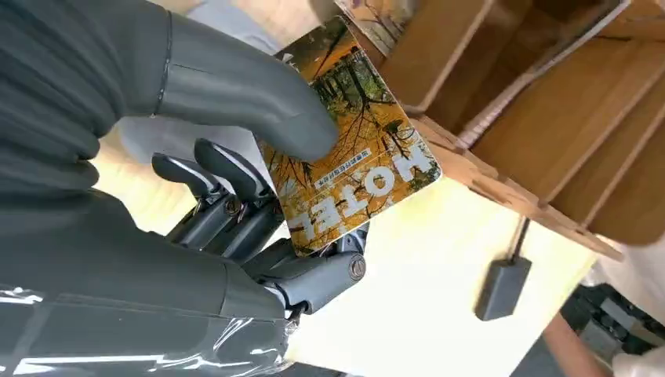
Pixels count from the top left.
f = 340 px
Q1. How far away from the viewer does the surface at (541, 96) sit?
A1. 19.3cm, roughly.

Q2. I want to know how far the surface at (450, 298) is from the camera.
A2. Depth: 35.2cm.

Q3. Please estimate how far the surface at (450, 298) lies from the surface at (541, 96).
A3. Approximately 23.0cm.

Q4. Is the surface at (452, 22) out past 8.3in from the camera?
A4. No

